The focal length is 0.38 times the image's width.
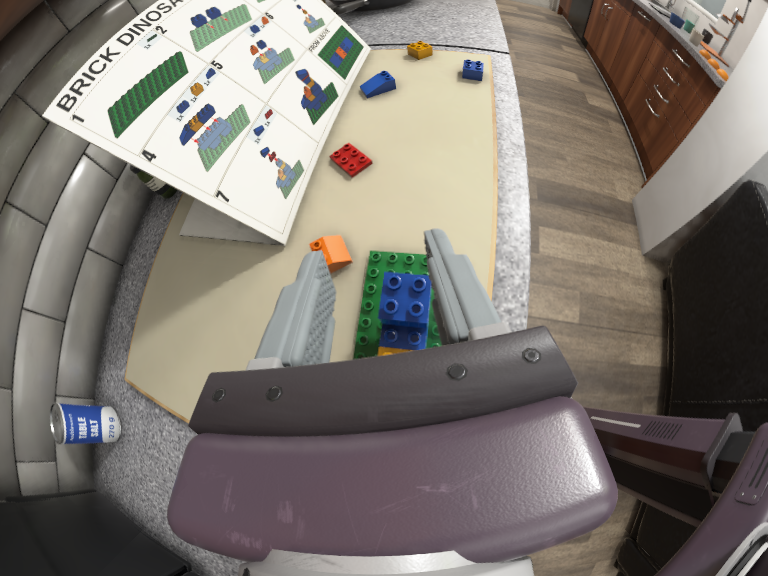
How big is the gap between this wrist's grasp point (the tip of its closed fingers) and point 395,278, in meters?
0.037

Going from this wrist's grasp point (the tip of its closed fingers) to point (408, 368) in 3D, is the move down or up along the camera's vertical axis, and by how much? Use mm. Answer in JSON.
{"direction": "down", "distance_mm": 31}

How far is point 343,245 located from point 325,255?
2.6 centimetres

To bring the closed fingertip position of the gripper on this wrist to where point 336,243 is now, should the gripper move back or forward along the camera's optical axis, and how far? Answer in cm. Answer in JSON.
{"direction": "forward", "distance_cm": 13.2}

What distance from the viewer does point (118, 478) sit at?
10.15 inches

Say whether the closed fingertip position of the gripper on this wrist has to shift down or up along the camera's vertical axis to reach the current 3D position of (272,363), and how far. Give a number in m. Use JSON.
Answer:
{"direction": "down", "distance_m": 0.037}

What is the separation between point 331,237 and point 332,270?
0.033 meters

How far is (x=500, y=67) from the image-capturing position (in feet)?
1.243

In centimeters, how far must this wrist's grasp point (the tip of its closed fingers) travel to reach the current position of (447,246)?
4.2

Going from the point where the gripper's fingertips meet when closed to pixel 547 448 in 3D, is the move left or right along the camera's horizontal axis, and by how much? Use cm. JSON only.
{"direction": "right", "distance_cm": 3.2}

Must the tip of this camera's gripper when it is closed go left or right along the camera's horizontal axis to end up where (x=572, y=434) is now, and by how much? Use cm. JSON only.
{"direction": "right", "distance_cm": 3.8}

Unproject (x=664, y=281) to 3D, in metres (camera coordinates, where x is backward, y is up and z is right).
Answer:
(-1.027, 0.034, 1.483)

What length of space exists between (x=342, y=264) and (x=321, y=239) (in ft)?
0.108

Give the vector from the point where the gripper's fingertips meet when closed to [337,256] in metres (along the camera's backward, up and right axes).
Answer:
(-0.124, 0.017, -0.041)

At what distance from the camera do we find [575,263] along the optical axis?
115.5 cm

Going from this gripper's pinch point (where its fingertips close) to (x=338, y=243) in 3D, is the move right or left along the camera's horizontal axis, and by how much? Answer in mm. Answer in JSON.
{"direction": "left", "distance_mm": 42}

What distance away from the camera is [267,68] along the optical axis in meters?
0.265

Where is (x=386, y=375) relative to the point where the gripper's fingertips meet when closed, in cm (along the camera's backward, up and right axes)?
(9.0, -3.3, 0.4)

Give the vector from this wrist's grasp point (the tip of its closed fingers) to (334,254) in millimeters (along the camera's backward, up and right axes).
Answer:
(-124, 19, -44)

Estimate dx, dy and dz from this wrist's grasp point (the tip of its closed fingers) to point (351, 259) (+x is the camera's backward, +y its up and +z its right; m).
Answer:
(-0.136, 0.015, -0.029)
